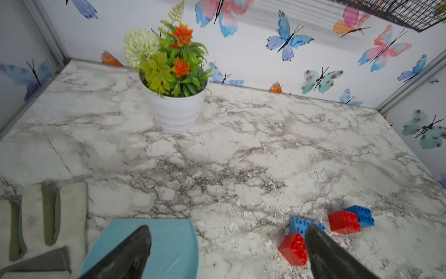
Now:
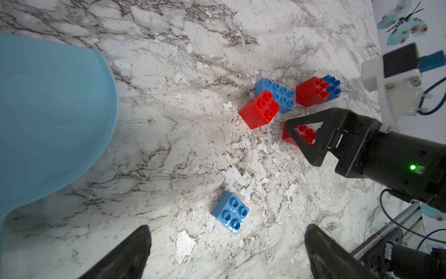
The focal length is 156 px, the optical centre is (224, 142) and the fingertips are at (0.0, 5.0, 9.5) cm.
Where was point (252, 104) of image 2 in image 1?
[287, 246]
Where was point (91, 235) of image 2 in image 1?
out of view
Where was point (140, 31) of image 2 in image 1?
[210, 199]
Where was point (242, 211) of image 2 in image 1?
out of view
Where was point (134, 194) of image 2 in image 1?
out of view
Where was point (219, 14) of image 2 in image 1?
[256, 173]
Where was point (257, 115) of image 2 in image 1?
[293, 256]
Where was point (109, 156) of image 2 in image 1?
out of view
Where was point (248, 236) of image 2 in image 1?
out of view
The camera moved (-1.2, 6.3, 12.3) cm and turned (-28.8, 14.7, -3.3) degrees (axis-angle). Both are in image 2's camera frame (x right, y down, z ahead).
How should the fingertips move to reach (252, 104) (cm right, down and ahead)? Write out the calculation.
Same point in image 1: (287, 246)
Lens distortion: small, but non-square pixels can throw off triangulation
Depth by eye ≈ 19.9 cm
Right of the camera ≈ 3.6 cm
Down from the camera ≈ -4.5 cm
Offset = (right, down, depth) − fingertips = (3.6, -4.5, 19.9) − (0.0, 5.0, 9.5) = (3.6, -9.5, 10.4) cm
Between the fingers? no
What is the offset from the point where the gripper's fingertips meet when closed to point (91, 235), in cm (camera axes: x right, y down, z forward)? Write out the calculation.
Same point in image 1: out of view, so can't triangulate
Depth by eye ≈ 14.1 cm
Right of the camera ≈ -12.1 cm
Down from the camera ≈ 7.9 cm
Offset = (right, down, depth) − fingertips = (-12.1, 7.9, 14.1) − (0.0, 5.0, 9.5) = (-12.1, 2.9, 4.6) cm
Between the fingers? no
